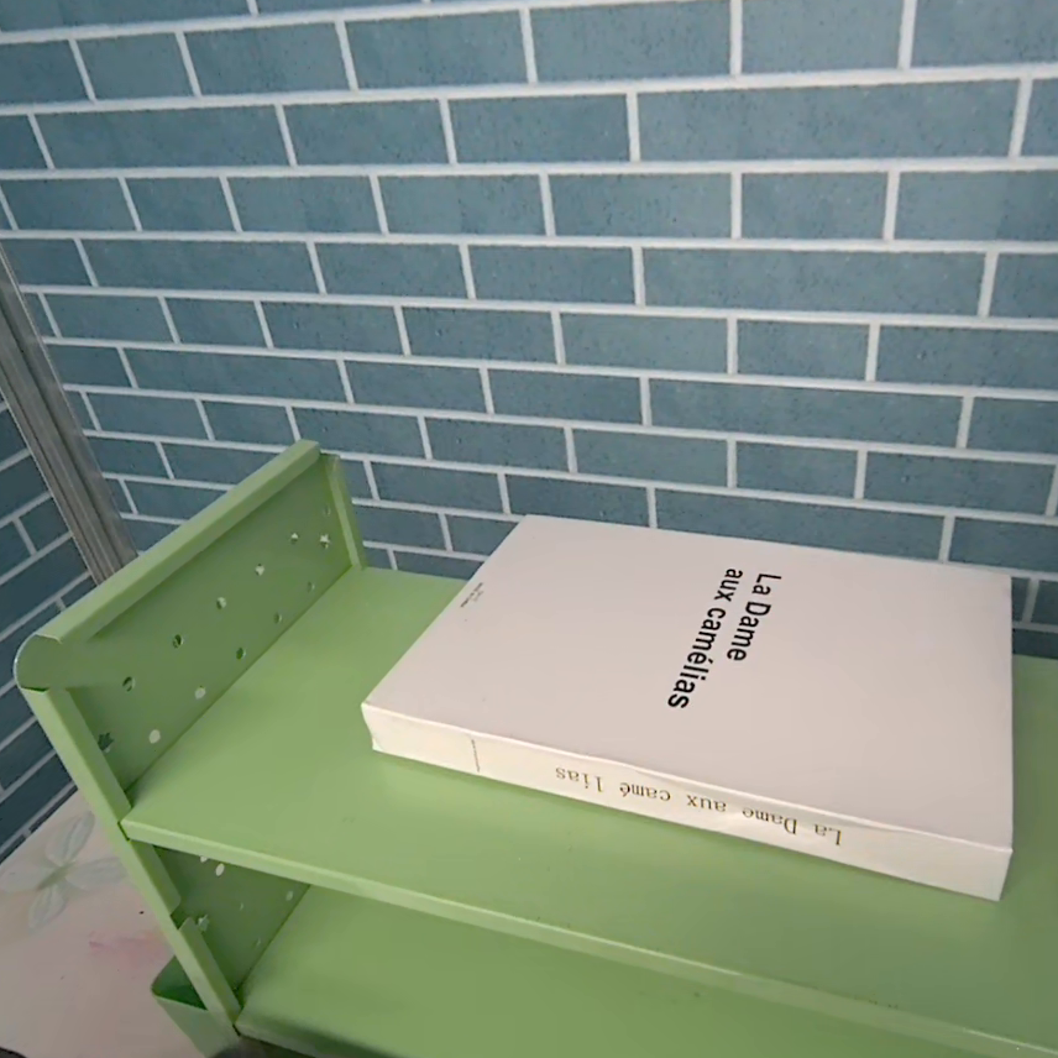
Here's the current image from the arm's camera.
Input: What is the longest dimension of the white book located at (706, 701)?
1. 26.7 cm
2. 16.3 cm
Output: 1
Input: Which object, the green shelf located at (605, 1022) or the white book located at (706, 701), has more distance to the camera?
1. the white book
2. the green shelf
Output: 2
